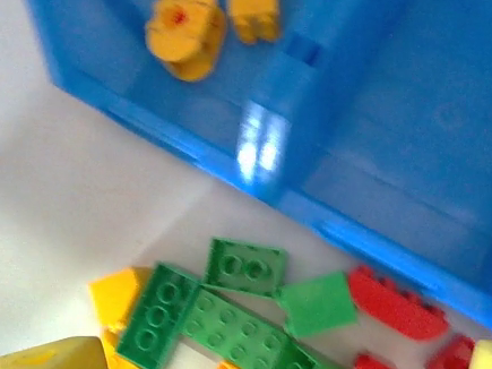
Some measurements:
Query: Which direction word would mislead someone about where the green lego at (241, 266) is relative to the green brick at (147, 342), left or right?
Result: left
Query: If this photo were flipped horizontally, left to right, would the green lego at (241, 266) be on the left or right side of the green brick at (147, 342)?
Result: left
Query: If the items were listed from top to bottom as they appear in the image, would the green brick at (147, 342) come before the green lego at (241, 266)?
Result: no
